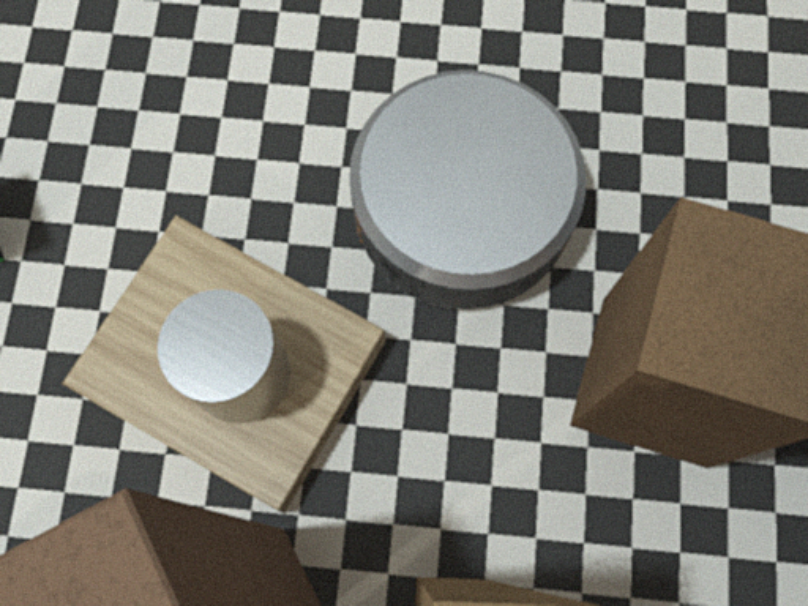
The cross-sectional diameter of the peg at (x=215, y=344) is 35mm.
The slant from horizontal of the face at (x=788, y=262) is 0 degrees.
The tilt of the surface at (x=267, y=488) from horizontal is 0 degrees.
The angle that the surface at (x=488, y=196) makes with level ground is 0 degrees.
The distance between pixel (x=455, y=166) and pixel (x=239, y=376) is 109mm.
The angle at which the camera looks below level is 74 degrees.
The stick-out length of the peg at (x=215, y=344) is 45mm.
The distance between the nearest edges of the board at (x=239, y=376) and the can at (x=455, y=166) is 19mm.
